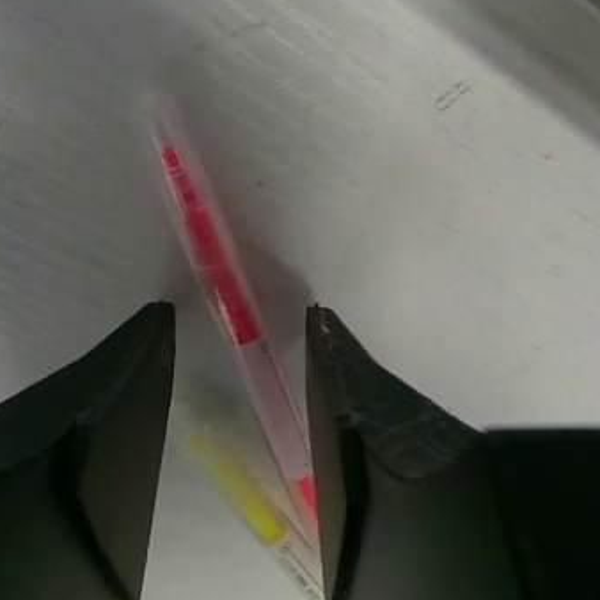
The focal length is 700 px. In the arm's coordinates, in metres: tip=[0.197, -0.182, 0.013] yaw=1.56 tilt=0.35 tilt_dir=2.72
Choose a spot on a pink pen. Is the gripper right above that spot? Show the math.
Pink pen: pixel (206, 240)
Where the gripper would land: (236, 320)
Error right in the image ≈ -0.005 m
Error up in the image ≈ 0.021 m
Image right, in the arm's axes = (cos(yaw), sin(yaw)) = (cos(1.56), sin(1.56)) = (0.011, 1.000)
Image up, in the arm's axes = (-sin(yaw), cos(yaw)) = (-1.000, 0.011)
Move = error right × image right + error up × image up = -0.005 × (0.011, 1.000) + 0.021 × (-1.000, 0.011) = (-0.021, -0.005) m
Goal = tip + move = (0.197, -0.182) + (-0.021, -0.005) = (0.176, -0.187) m
Distance to move = √((-0.021)² + (-0.005)²) = 0.022 m
Lined up (within 0.02 m)? 0.022 ≥ 0.02, so no
